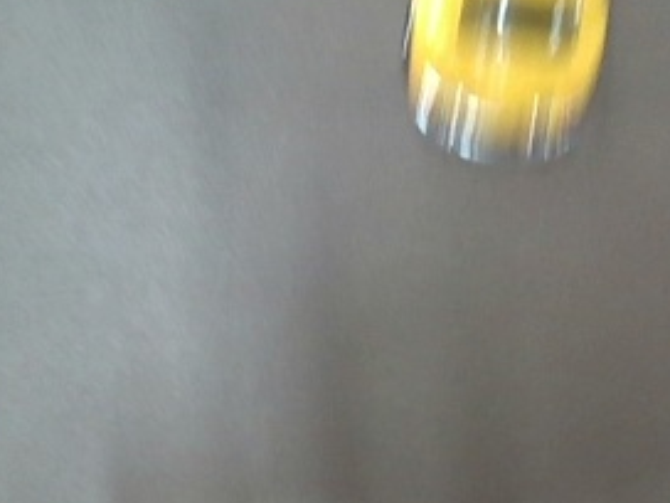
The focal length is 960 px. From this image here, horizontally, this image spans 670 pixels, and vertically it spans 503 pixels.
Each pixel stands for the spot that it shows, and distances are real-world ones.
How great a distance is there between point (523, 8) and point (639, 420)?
107 mm

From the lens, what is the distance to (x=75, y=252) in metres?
0.236

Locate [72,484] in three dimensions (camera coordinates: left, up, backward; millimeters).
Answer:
(63, -57, -235)

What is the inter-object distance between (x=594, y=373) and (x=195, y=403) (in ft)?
0.330

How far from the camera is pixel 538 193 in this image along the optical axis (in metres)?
0.240

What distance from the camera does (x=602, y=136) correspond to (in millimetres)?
241

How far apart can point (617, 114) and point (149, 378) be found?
134 millimetres

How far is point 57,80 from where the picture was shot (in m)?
0.237

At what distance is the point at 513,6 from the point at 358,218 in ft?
0.205

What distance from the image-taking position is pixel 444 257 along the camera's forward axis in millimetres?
239

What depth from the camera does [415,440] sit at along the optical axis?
0.779ft

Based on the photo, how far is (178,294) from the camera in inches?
9.32

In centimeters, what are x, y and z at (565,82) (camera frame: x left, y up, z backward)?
(-5.4, 3.9, -22.2)

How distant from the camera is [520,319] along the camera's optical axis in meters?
0.239

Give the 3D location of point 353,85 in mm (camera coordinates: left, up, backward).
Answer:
(-5, 40, -239)

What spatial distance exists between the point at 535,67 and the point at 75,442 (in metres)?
0.141

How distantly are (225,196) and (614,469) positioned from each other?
0.396ft

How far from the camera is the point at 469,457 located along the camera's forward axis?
23.8 cm
